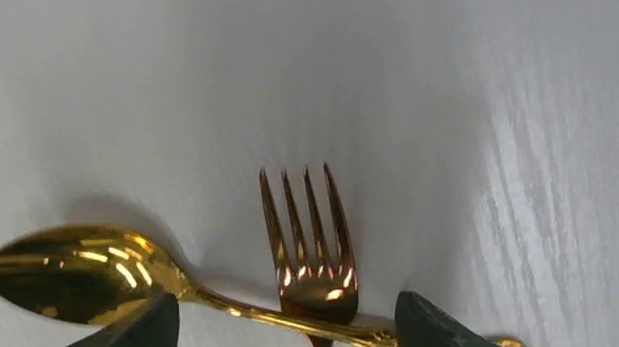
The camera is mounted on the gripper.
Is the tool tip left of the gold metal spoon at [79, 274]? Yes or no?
No

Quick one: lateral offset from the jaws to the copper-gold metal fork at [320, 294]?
Right: 0.4 in

